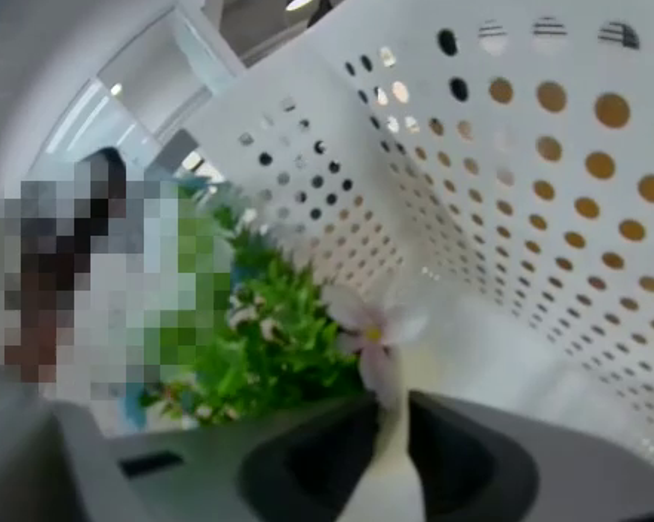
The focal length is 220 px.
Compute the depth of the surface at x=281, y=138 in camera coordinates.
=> It's roughly 0.136 metres from the lens.
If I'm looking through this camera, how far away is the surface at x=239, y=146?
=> It's about 0.131 metres away.
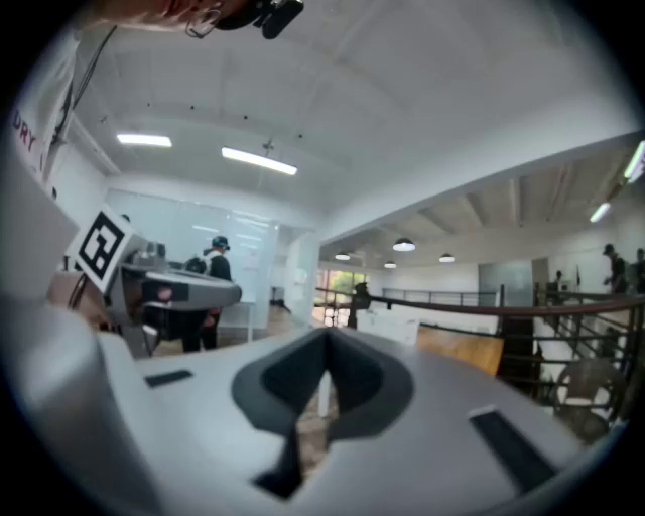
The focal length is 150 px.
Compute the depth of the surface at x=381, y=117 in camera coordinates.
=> It's roughly 2.022 metres from the lens.
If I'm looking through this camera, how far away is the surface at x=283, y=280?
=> It's about 6.113 metres away.
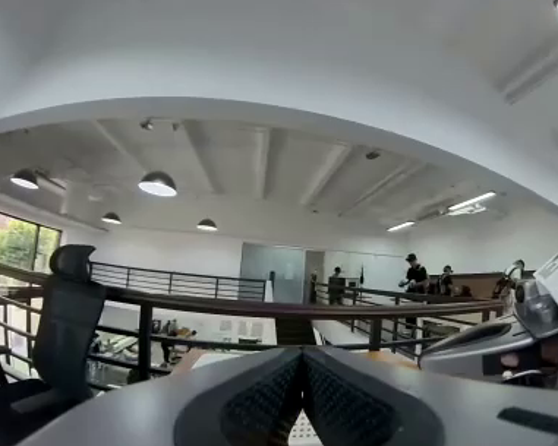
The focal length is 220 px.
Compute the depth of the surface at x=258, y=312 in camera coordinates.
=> It's roughly 1.080 metres from the lens.
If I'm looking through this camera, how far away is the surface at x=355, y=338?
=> It's about 3.745 metres away.
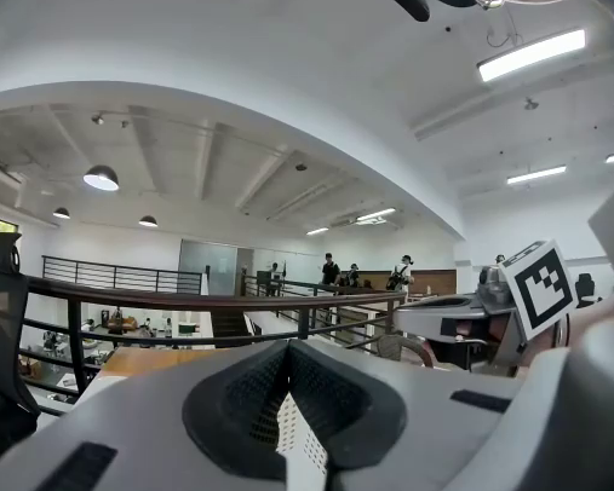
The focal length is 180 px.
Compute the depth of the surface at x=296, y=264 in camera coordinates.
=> It's roughly 6.650 metres from the lens.
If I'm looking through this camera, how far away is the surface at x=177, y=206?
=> It's about 5.345 metres away.
